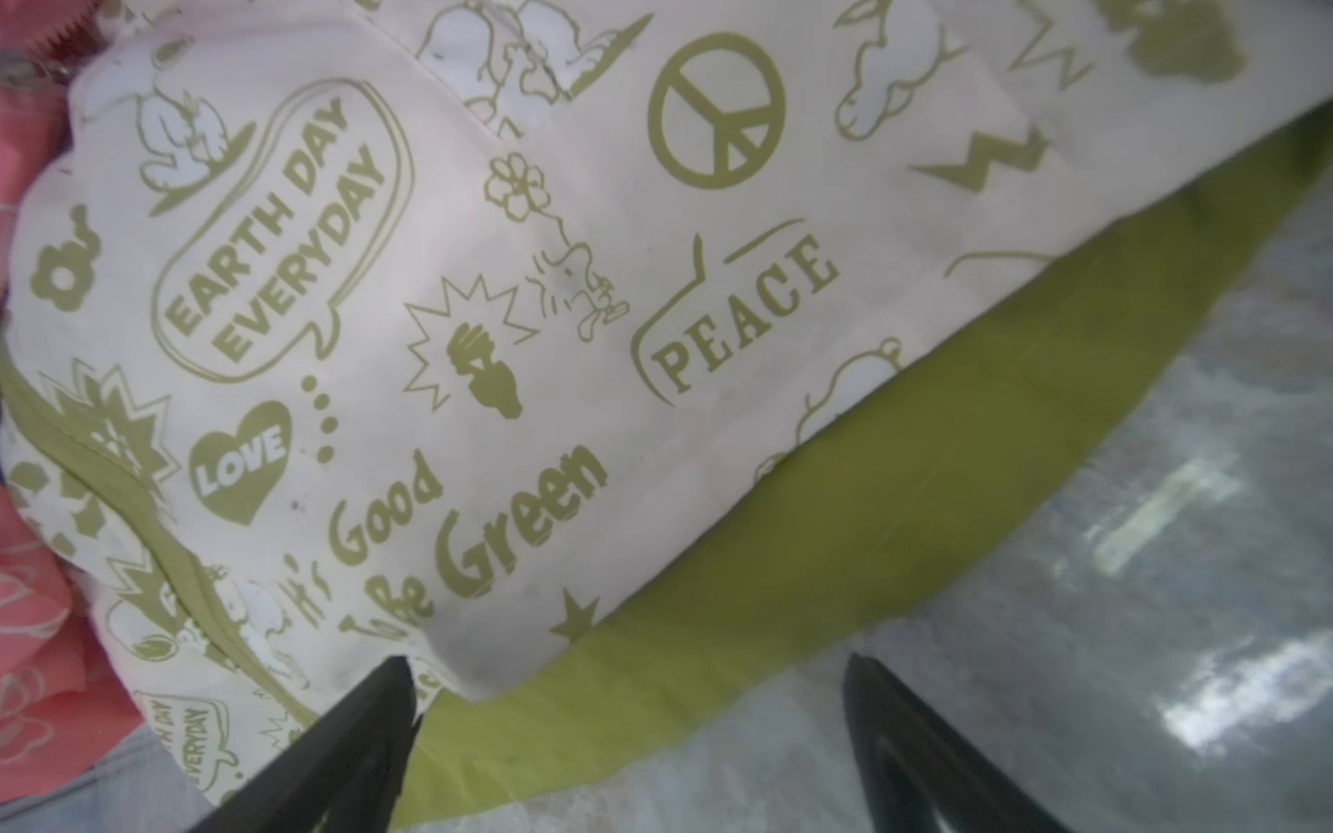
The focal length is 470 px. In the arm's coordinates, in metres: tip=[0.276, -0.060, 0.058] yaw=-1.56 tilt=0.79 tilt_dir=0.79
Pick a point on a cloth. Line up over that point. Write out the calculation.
Cloth: pixel (604, 189)
Going straight down, the gripper lands at: (700, 631)
Offset right in the picture ~ -0.011 m
Offset up in the picture ~ 0.102 m
Picture right, in the arm's axes = (cos(yaw), sin(yaw)) = (cos(-1.56), sin(-1.56)) = (0.011, -1.000)
Picture up, in the arm's axes = (-sin(yaw), cos(yaw)) = (1.000, 0.011)
Move = offset right * picture right + offset up * picture up = -0.011 * (0.011, -1.000) + 0.102 * (1.000, 0.011) = (0.102, 0.012) m
Target = tip + move = (0.276, -0.060) + (0.102, 0.012) = (0.378, -0.048) m
Length of the move = sqrt(0.102**2 + 0.012**2) = 0.103 m
Already lined up (within 0.02 m)? 0.103 >= 0.02, so no
